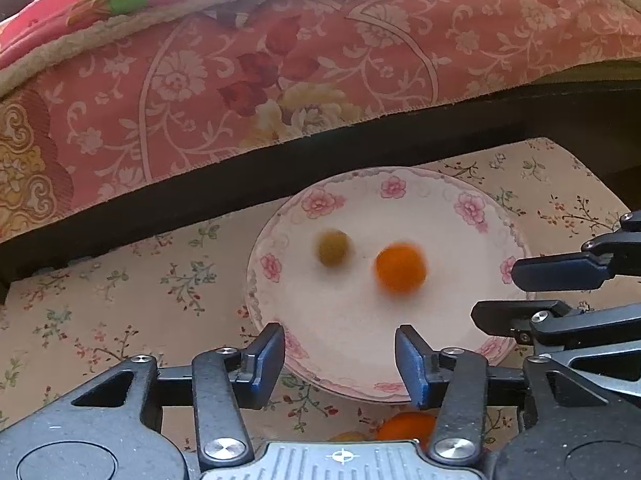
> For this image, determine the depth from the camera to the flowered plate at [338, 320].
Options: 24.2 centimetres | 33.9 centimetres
24.2 centimetres
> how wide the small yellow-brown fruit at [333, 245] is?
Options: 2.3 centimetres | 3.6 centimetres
2.3 centimetres
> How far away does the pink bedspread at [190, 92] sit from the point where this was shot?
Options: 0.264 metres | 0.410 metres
0.264 metres
